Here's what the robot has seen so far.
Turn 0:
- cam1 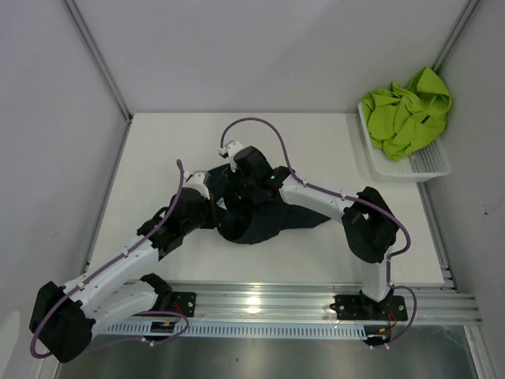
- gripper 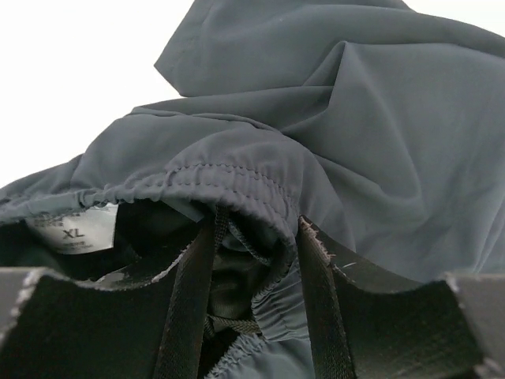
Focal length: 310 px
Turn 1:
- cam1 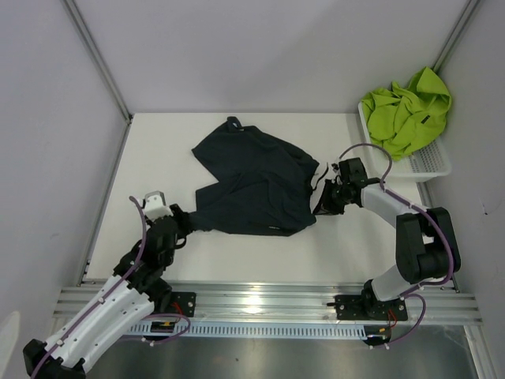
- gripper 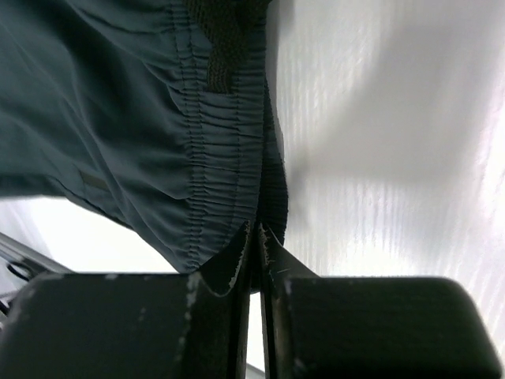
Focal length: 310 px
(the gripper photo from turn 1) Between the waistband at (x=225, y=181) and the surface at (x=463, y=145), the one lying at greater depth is the waistband at (x=225, y=181).
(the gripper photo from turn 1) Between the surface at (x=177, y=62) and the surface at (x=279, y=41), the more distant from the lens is the surface at (x=177, y=62).
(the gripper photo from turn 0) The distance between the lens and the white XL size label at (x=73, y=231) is 16.1 centimetres.
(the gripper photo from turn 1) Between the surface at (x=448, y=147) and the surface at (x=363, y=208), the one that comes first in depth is the surface at (x=448, y=147).
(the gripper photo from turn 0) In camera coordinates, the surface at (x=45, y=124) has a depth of 24.5 centimetres.
